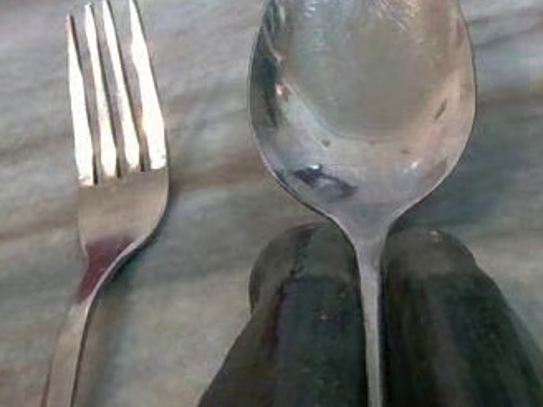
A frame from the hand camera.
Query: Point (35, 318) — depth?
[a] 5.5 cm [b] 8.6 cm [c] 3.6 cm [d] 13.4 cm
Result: [d]
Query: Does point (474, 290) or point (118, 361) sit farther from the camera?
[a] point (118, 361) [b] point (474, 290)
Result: [a]
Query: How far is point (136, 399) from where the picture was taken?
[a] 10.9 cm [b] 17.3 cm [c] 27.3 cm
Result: [a]
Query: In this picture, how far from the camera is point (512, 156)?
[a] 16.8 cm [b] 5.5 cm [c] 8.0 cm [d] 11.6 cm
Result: [d]
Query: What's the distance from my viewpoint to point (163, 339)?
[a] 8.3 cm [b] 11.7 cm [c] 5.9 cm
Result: [b]
